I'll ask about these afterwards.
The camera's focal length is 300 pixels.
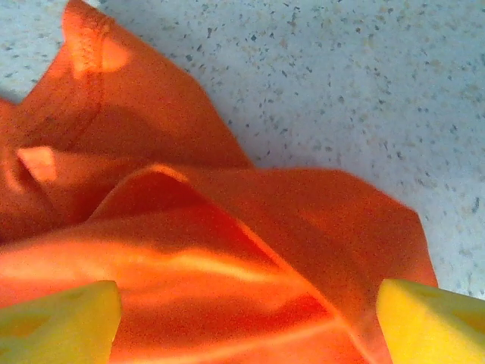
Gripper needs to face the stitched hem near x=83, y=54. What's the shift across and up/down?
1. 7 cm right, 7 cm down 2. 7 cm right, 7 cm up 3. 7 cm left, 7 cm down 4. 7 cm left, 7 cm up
4. 7 cm left, 7 cm up
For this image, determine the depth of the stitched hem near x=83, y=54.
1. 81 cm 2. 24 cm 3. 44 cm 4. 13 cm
4. 13 cm
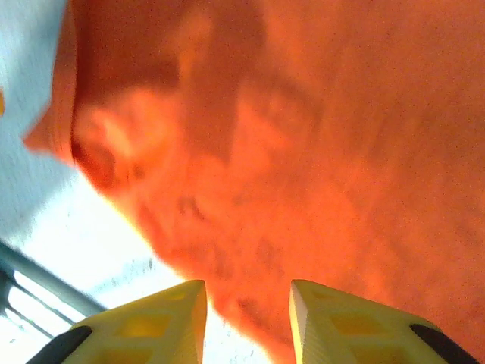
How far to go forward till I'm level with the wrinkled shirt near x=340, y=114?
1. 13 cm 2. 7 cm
1. 13 cm
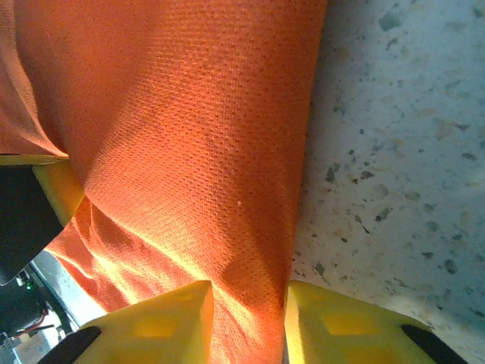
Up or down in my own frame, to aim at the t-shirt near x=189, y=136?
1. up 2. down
1. up
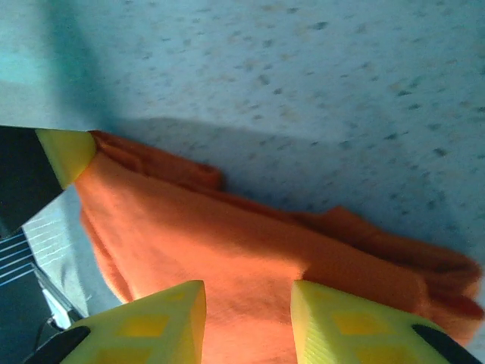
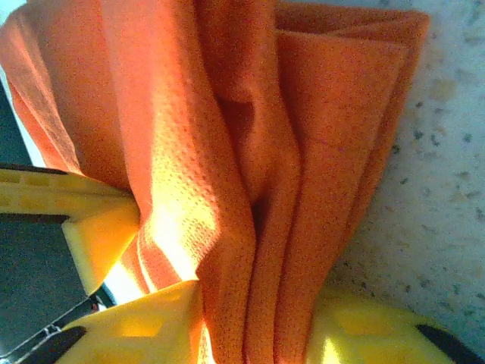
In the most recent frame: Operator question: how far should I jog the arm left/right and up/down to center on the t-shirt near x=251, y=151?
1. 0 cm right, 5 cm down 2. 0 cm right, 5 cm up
2. 0 cm right, 5 cm up
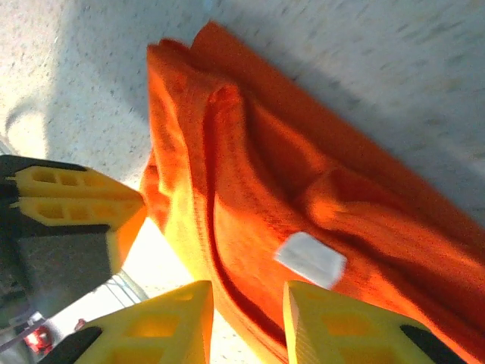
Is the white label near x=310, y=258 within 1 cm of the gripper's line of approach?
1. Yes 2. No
2. No
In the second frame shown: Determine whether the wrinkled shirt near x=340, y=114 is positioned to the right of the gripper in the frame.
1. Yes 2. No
1. Yes
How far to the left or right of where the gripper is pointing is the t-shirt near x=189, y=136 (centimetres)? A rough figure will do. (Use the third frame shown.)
2 cm left.
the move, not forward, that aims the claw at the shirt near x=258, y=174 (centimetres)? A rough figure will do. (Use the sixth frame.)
0 cm right, 2 cm up.
